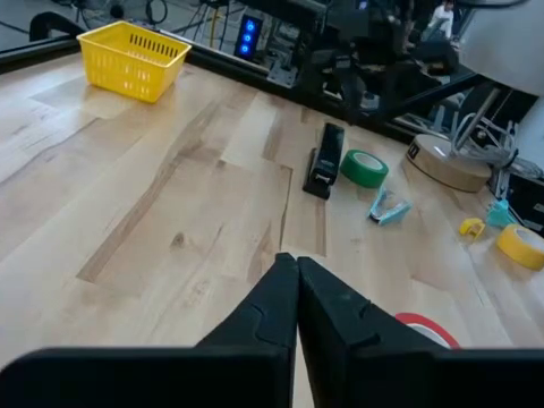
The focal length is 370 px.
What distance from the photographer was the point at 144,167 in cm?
34.3

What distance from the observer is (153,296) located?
242mm

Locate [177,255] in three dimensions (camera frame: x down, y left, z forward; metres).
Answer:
(0.039, 0.072, 0.275)

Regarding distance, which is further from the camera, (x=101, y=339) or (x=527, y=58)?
(x=527, y=58)

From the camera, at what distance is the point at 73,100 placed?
0.394 meters

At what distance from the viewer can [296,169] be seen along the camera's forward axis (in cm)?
43.6

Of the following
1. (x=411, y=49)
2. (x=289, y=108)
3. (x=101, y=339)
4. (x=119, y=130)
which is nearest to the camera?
(x=101, y=339)

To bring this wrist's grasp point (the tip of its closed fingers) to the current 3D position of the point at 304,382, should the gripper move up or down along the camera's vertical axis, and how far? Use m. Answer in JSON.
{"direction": "down", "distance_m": 0.092}

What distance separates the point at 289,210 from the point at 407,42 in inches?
10.46

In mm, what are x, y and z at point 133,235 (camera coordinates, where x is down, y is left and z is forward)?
(24, 106, 277)

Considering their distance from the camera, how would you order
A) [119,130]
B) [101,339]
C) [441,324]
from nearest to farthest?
[101,339]
[441,324]
[119,130]

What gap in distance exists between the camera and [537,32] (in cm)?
51.5

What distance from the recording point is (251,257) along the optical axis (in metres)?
0.298

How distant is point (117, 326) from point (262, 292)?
6.87 inches

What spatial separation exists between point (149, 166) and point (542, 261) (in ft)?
1.546

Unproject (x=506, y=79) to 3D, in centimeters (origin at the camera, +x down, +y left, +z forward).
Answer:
(-18.4, -34.7, 55.1)

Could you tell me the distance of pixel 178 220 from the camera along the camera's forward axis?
0.304 m

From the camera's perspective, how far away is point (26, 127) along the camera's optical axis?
33.3 cm

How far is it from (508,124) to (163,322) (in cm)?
74.5

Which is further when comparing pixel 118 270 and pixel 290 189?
pixel 290 189

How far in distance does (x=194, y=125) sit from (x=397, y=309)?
0.986 ft

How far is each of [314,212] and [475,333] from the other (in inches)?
6.95

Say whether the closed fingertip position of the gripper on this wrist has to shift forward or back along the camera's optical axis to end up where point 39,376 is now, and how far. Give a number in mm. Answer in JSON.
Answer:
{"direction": "back", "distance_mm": 75}

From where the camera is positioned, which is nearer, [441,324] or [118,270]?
[118,270]

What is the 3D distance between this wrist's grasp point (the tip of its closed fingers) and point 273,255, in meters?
0.200

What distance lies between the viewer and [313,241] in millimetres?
338

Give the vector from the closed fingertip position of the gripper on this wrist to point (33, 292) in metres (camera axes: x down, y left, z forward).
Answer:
(0.034, 0.152, 0.107)
